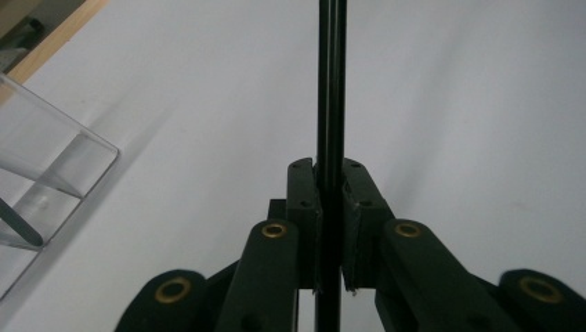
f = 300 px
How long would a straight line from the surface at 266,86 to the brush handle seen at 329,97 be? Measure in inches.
Just about 6.1 inches.
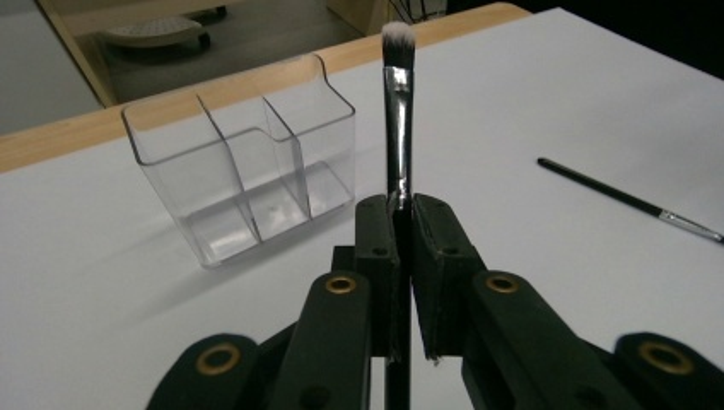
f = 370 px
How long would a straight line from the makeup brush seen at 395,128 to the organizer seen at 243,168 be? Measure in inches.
Just about 6.0 inches.
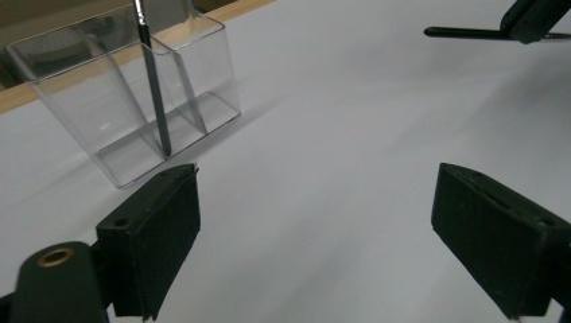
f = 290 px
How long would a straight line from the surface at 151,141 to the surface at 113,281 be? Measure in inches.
Just about 7.1 inches.
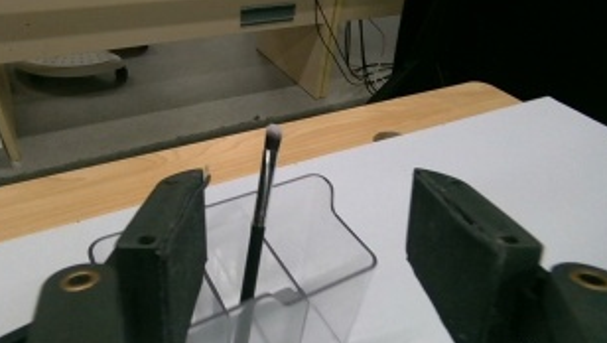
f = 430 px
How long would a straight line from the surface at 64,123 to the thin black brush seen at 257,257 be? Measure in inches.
Just about 60.9 inches.
